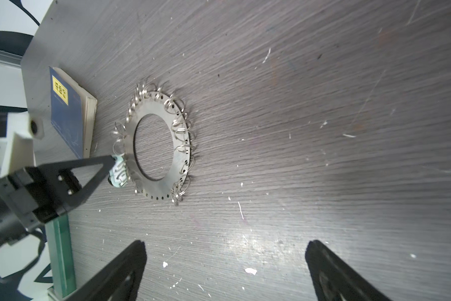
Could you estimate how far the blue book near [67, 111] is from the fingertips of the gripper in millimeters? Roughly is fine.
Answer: The blue book near [67, 111] is 431 mm away.
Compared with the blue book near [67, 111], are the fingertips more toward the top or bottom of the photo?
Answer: The fingertips are nearer the bottom of the photo than the blue book near [67, 111].
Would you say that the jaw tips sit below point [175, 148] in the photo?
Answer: Yes.
